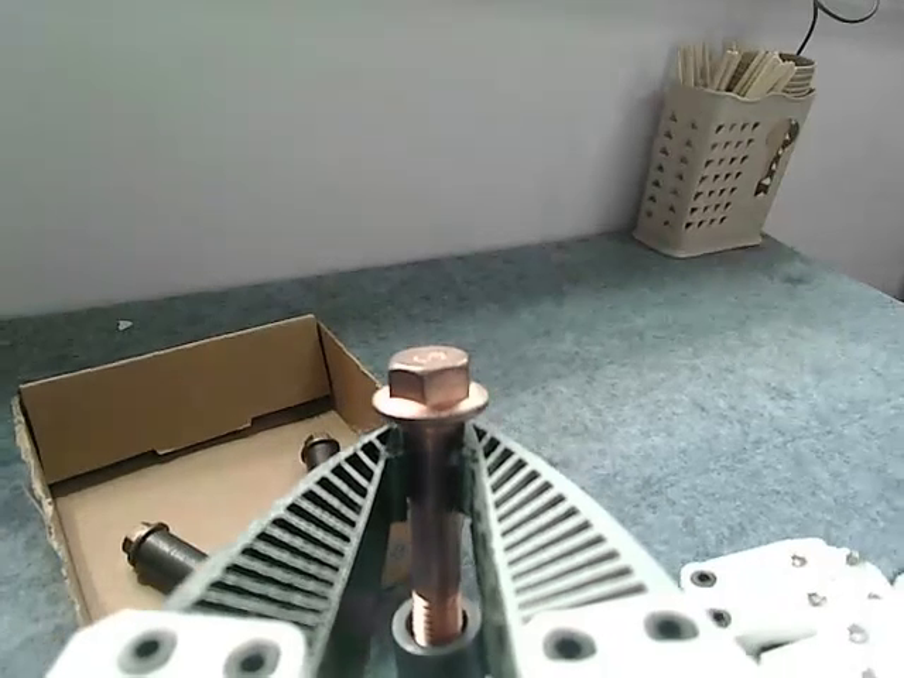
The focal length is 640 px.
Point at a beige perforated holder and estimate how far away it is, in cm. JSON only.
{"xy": [711, 167], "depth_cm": 60.3}
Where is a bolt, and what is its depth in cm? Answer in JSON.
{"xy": [428, 486], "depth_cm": 11.9}
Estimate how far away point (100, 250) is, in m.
0.45
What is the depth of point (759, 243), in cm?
71.3
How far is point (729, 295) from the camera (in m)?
0.59
